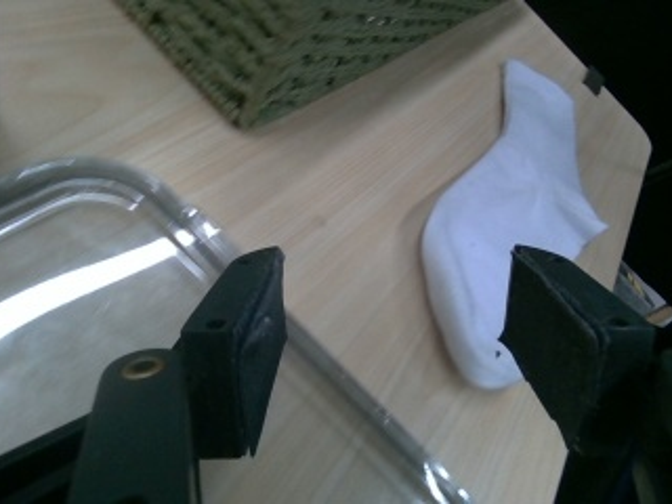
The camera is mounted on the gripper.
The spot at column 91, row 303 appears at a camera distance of 13.6 cm.
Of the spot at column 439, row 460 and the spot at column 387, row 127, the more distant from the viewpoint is the spot at column 387, row 127.
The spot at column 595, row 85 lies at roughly 42.5 cm from the camera.
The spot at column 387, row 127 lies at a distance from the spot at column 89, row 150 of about 14.4 cm.
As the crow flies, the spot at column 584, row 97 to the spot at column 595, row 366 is 41.4 cm.
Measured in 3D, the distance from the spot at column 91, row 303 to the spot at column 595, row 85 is 46.6 cm.
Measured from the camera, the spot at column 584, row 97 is 40.2 cm away.
